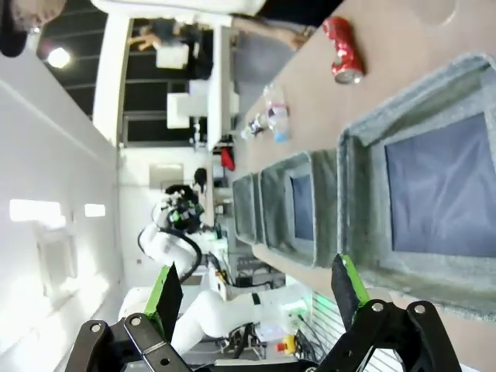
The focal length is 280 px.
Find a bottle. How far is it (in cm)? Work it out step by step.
Pixel: (277, 115)
Edges: (267, 114), (288, 111)
Size in pixels = sqrt((288 - 267)**2 + (114 - 111)**2) = 21 px
True size ~ 5.7 cm
Depth = focal length * true size / size in pixels = 280 * 5.7 / 21 = 76.0 cm
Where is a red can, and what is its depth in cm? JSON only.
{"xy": [346, 70], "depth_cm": 41.4}
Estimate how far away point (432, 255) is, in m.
0.30
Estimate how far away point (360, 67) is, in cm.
41.4
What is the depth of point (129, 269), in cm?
513.8
